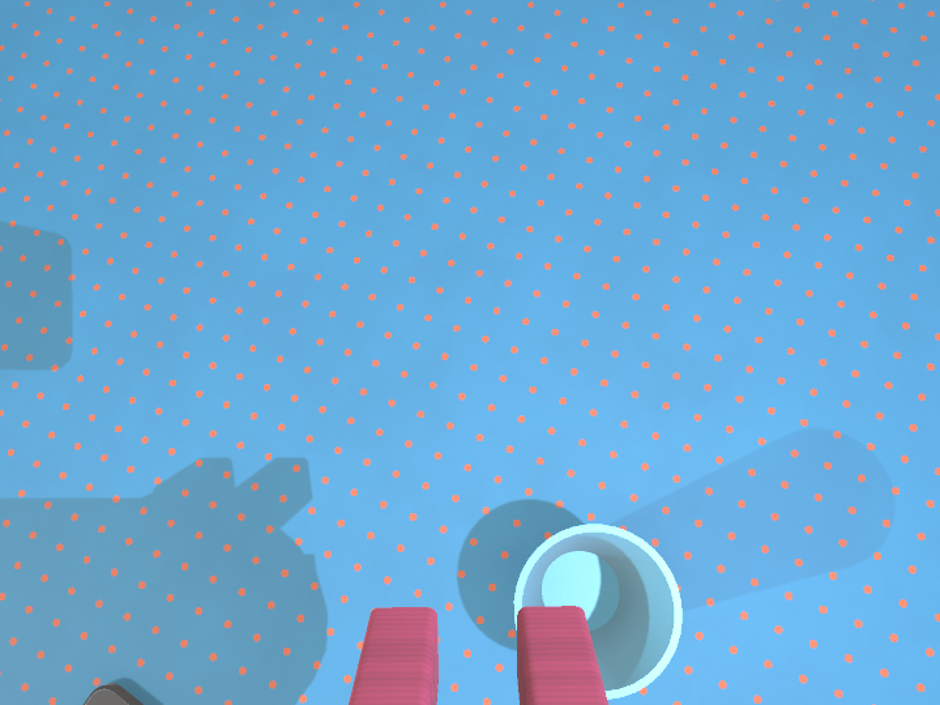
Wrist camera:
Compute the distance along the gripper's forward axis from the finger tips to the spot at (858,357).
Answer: 29.5 centimetres
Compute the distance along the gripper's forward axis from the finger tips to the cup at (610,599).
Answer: 24.5 centimetres
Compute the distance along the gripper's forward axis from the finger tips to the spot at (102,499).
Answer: 28.8 centimetres
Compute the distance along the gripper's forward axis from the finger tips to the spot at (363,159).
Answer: 36.7 centimetres
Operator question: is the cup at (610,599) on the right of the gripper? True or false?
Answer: true
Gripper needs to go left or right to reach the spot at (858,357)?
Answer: right
